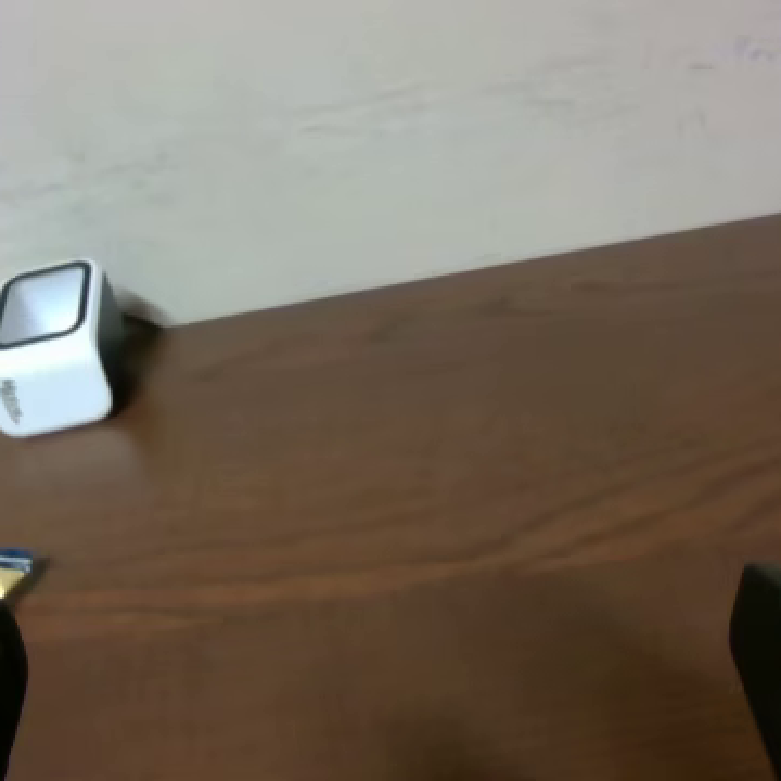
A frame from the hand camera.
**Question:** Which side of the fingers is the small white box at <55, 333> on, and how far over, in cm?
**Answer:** Best guess: 20.8 centimetres to the left.

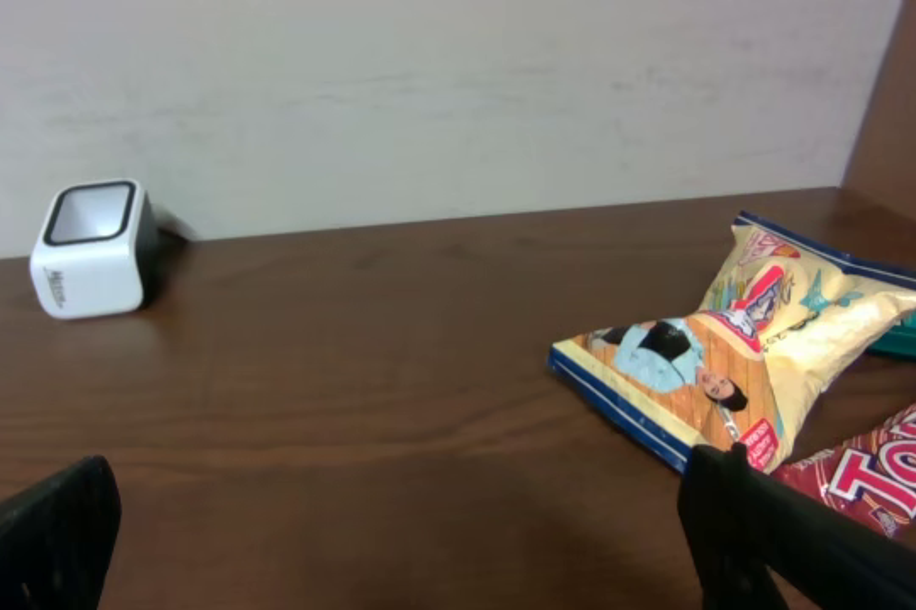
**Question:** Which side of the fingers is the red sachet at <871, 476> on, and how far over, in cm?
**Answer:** Best guess: 23.7 centimetres to the right.

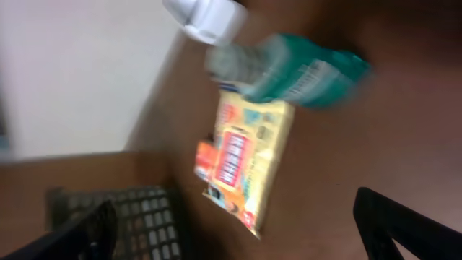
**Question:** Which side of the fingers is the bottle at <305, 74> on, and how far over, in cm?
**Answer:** Best guess: 6.4 centimetres to the right.

